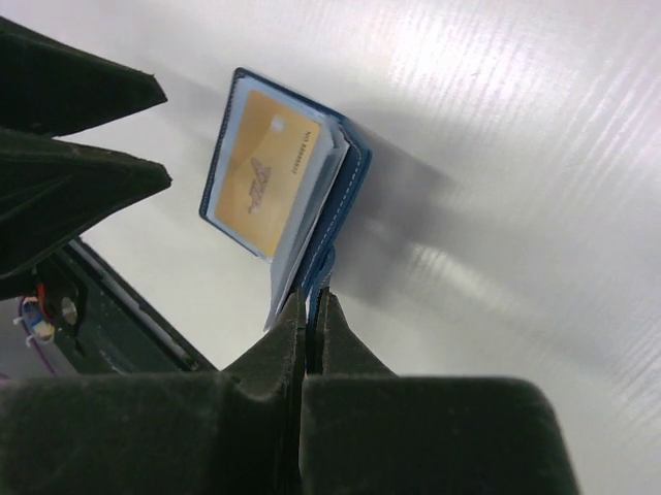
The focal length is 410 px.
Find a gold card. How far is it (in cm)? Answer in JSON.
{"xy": [276, 138], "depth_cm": 22.8}
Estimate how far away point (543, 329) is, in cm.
18.0
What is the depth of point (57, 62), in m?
0.177
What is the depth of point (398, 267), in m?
0.214
